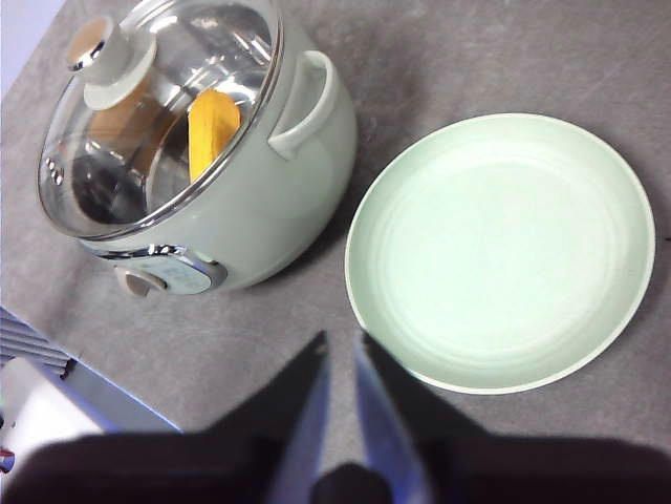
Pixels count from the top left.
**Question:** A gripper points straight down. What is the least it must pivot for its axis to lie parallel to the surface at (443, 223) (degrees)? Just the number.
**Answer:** 89

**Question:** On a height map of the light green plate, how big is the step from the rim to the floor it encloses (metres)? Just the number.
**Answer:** 0.021

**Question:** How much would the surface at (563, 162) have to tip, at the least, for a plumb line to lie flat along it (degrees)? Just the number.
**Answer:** 56

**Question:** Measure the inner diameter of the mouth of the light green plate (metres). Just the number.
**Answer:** 0.188

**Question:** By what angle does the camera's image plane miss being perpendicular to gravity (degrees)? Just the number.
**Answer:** 36

